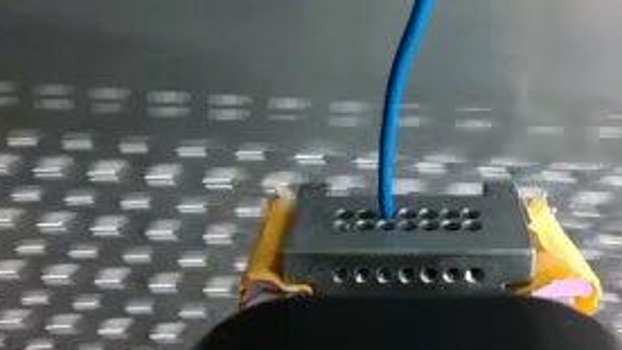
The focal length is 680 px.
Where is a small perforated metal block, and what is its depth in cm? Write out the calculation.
Position in the image: (454, 242)
Edge pixels: (286, 240), (528, 237)
Span in the image = √((528 − 286)² + (240 − 237)²) = 242 px
Actual span ≈ 4.0 cm
Depth = focal length × actual span ÷ span in the image = 680 × 4.0 ÷ 242 = 11.2 cm
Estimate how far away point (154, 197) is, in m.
0.232
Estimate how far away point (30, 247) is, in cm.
24.2
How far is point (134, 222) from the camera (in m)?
0.235
